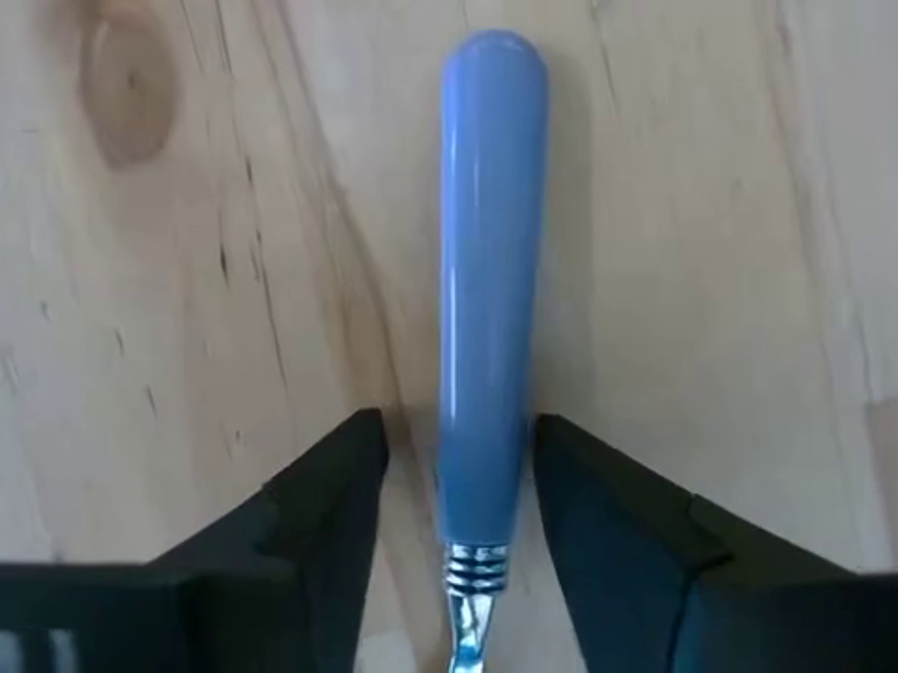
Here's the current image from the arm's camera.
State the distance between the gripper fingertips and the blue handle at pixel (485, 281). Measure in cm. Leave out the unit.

3.1

